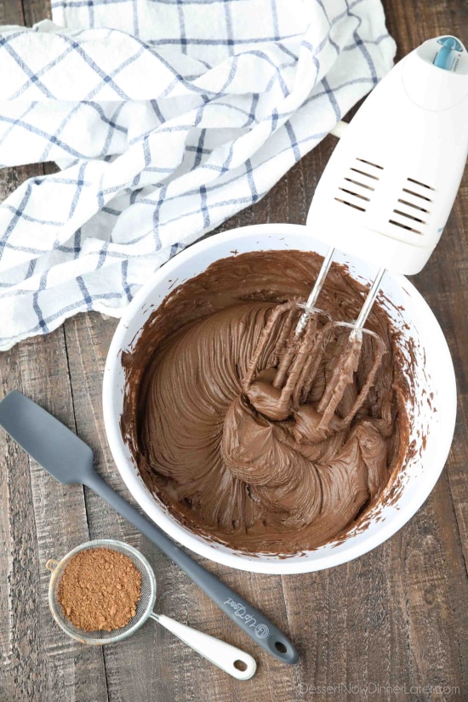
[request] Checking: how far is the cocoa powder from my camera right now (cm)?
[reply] The depth is 66.6 centimeters.
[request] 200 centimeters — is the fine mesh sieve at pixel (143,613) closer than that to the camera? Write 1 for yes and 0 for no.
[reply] 1
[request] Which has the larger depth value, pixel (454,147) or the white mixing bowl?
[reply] The white mixing bowl is deeper.
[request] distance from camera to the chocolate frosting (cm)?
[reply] Somewhere near 63.7 centimeters.
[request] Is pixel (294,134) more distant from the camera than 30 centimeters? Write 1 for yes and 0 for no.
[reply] 1
